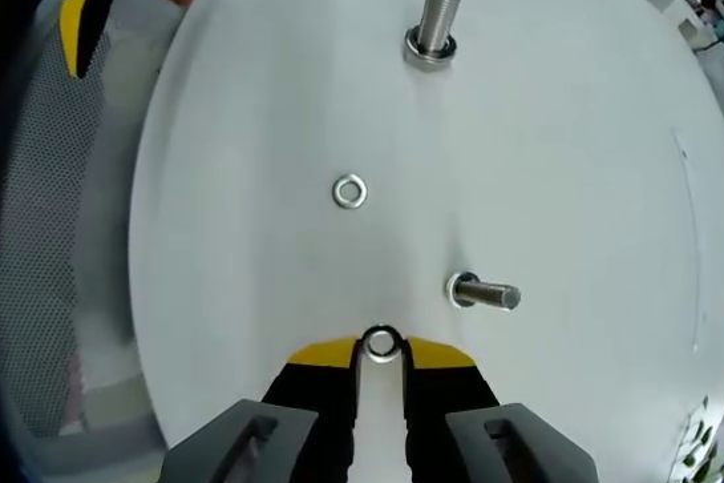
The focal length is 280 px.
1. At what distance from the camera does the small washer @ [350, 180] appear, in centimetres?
15.9 cm
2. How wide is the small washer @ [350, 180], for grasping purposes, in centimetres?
2.0 cm
